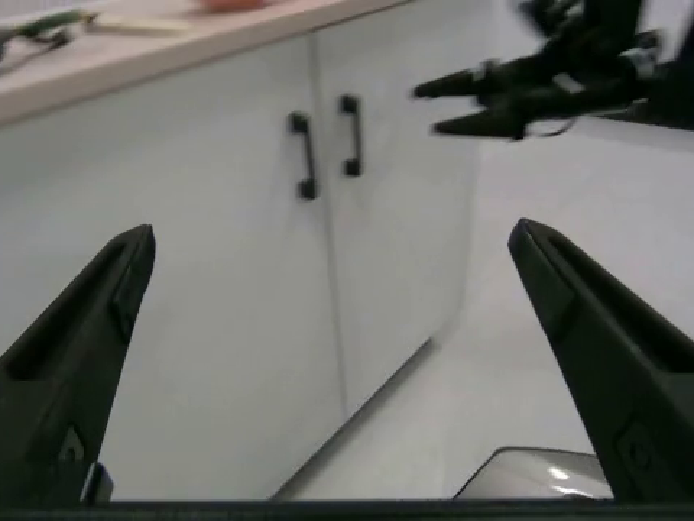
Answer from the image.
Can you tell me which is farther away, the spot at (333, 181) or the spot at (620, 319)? The spot at (333, 181)
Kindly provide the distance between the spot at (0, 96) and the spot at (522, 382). Around 1.047 m
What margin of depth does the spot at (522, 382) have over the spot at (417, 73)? Around 0.386 m
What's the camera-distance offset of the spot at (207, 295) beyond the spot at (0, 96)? Around 0.210 m
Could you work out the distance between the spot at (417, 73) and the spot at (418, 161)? Around 0.134 m
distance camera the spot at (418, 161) Around 0.750 m
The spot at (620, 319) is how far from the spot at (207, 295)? Around 0.454 m
